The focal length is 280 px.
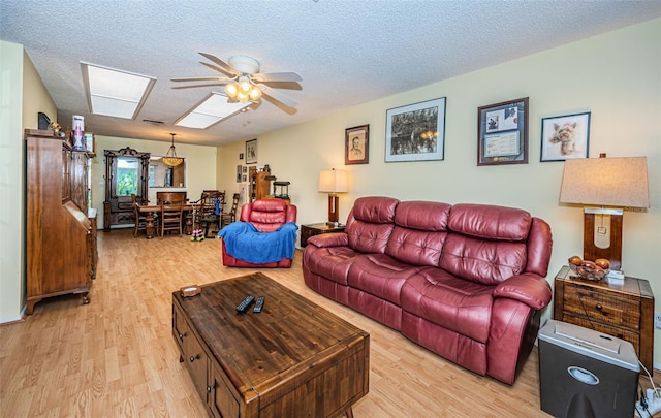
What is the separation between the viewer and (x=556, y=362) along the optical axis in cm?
155

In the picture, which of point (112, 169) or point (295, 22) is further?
point (112, 169)

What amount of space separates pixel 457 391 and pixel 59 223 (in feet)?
11.9

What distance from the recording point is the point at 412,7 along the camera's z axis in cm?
183

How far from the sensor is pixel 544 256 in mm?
2145

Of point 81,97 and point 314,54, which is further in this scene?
point 81,97

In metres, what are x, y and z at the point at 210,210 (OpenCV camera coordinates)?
(-2.99, 0.03, 6.96)

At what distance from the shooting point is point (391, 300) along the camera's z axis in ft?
7.73

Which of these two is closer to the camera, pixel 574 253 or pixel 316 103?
pixel 574 253

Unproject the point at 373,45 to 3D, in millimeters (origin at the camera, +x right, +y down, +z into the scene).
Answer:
(357, -1360, 2334)

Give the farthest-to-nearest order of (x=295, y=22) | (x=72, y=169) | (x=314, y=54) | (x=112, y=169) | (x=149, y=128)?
(x=112, y=169)
(x=149, y=128)
(x=72, y=169)
(x=314, y=54)
(x=295, y=22)

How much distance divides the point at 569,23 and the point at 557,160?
3.30ft

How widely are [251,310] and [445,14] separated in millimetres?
2363

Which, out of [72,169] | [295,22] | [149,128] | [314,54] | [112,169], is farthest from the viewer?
[112,169]

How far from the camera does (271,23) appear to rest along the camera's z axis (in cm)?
203

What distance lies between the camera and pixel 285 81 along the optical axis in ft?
7.60

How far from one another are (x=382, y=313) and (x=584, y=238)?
1629mm

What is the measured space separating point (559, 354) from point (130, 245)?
6.48m

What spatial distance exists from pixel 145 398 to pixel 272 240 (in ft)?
8.16

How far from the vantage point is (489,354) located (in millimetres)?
1811

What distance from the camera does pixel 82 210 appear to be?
3398 millimetres

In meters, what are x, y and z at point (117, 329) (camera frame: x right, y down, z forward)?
(-1.80, 1.02, 2.36)

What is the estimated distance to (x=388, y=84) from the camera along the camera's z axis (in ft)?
10.5
